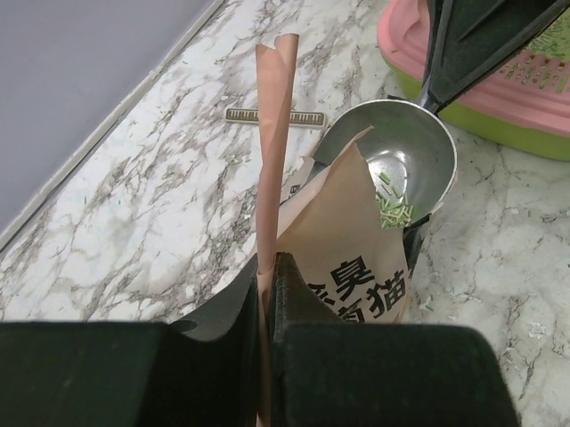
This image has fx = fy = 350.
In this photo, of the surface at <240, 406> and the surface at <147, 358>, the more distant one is the surface at <240, 406>.
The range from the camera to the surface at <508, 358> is 302 mm.
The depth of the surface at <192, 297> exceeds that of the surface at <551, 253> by 86 mm.
